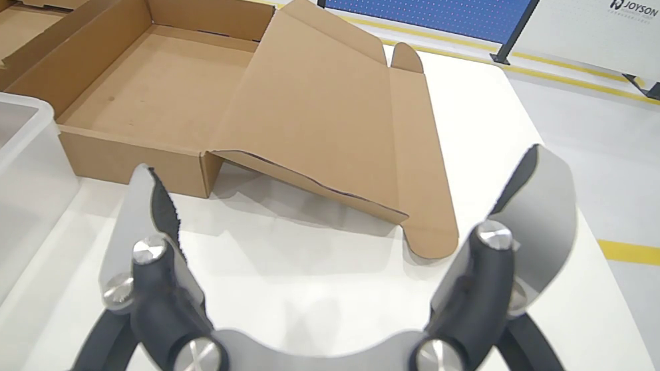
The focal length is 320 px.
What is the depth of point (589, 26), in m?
2.241
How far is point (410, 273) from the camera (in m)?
0.299
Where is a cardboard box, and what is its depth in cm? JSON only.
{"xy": [176, 82], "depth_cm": 43.1}
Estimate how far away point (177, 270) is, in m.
0.081
